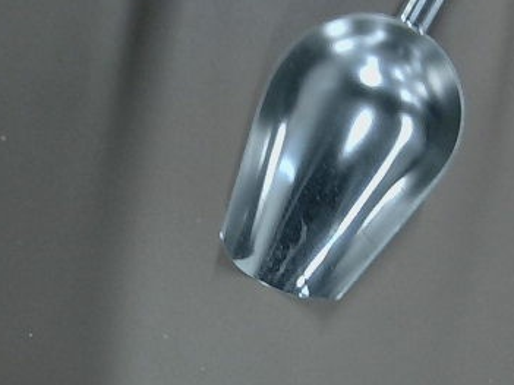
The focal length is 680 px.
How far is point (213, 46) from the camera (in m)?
0.356
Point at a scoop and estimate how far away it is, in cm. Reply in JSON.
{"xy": [356, 128], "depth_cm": 33.5}
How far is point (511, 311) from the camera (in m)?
0.372
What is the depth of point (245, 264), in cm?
34.8
